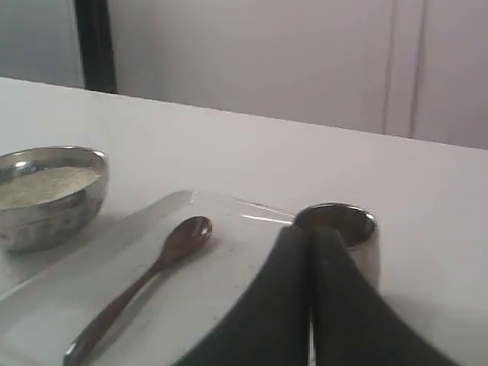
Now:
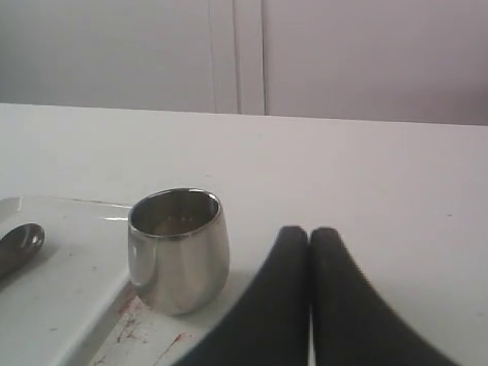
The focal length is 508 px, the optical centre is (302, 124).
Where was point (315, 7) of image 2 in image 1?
[481, 33]
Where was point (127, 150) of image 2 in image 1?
[284, 159]
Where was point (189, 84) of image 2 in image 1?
[342, 101]
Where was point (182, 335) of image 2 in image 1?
hidden
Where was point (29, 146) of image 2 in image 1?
[202, 145]
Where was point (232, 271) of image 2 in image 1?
[382, 294]
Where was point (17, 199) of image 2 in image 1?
[190, 192]
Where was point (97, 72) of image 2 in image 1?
[259, 84]
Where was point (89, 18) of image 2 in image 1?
[259, 33]
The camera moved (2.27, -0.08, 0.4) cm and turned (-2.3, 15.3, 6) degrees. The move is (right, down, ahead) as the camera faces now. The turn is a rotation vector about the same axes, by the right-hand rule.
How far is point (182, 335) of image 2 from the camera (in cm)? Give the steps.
In image 1: hidden, so can't triangulate
Depth by eye ≈ 36.4 cm
